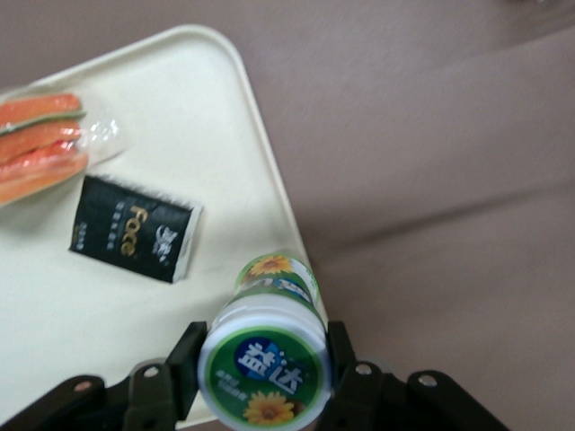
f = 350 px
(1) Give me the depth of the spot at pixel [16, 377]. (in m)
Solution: 0.277
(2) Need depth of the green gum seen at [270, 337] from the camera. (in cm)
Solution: 12.7
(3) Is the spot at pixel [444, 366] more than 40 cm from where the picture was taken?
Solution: No
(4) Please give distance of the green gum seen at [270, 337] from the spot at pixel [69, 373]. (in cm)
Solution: 23.9
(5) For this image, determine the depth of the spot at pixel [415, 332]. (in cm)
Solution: 25.4
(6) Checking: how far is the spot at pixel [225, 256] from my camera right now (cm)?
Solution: 24.7
